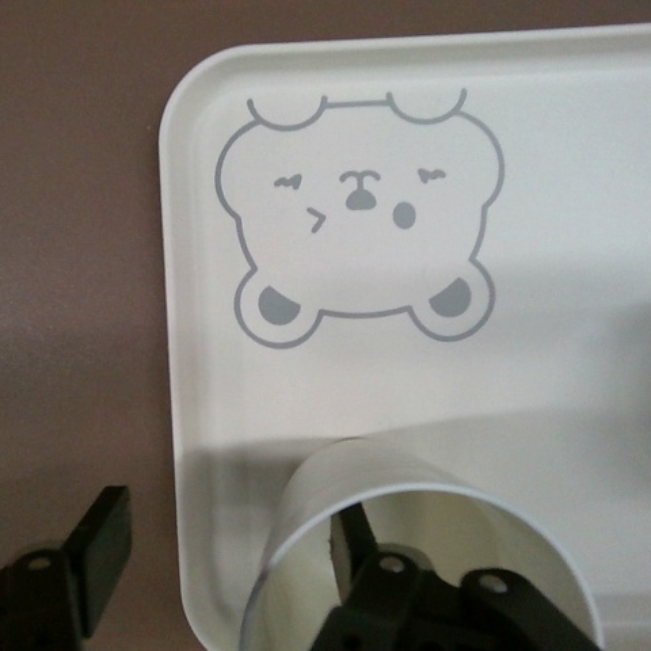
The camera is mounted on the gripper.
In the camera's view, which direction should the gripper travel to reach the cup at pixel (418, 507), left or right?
right
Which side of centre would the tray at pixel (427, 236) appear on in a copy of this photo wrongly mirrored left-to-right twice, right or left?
right
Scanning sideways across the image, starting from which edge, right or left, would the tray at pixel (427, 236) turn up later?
left
